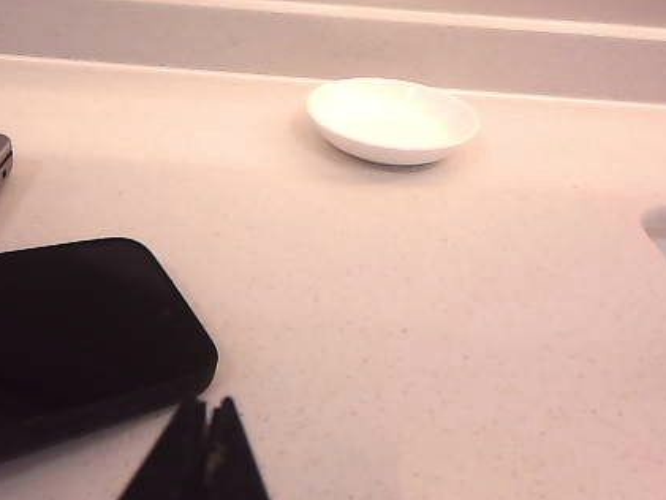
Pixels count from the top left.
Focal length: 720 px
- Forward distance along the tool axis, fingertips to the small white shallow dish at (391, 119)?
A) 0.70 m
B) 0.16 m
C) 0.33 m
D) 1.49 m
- C
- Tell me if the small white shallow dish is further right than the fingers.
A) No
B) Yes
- B
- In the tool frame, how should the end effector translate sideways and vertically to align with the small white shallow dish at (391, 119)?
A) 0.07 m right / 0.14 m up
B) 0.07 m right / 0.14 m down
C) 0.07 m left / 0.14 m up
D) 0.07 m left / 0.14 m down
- B
